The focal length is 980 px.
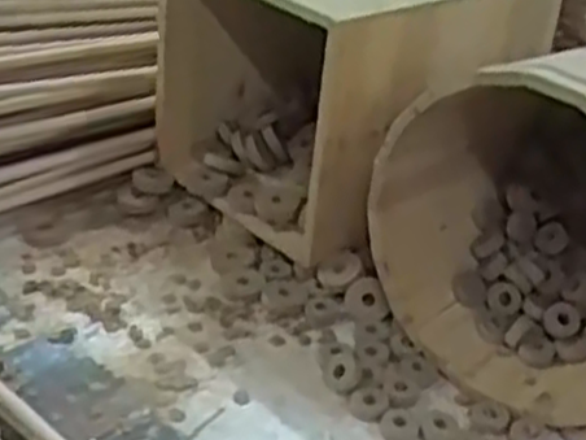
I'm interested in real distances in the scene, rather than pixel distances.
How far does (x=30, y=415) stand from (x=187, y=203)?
258 mm

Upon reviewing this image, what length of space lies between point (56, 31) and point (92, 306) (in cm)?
25.4

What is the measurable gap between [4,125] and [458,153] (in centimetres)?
35.8

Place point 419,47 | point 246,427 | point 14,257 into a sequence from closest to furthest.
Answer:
point 246,427, point 419,47, point 14,257

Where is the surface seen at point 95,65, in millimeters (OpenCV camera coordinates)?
(-157, -123, 791)

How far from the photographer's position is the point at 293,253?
0.76m

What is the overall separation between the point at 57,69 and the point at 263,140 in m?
0.18

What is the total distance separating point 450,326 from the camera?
693 millimetres

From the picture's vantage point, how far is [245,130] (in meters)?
0.86

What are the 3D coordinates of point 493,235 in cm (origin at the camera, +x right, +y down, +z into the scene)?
(14.8, 1.2, 72.3)

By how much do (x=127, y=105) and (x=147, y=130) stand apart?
30mm

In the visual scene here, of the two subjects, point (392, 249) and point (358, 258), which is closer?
point (392, 249)

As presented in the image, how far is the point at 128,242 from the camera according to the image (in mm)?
792

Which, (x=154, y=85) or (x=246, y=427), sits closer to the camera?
(x=246, y=427)

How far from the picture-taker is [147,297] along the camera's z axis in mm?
745

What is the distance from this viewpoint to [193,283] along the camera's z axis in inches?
29.78

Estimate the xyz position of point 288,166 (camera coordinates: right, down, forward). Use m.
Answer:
(-0.004, -0.046, 0.853)

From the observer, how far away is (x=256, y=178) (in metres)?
0.82

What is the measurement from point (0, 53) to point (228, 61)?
0.18 m

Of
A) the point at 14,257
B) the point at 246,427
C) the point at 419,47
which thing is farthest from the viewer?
the point at 14,257

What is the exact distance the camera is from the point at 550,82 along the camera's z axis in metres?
0.54

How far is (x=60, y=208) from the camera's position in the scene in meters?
0.82

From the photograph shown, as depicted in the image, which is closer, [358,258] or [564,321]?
[564,321]
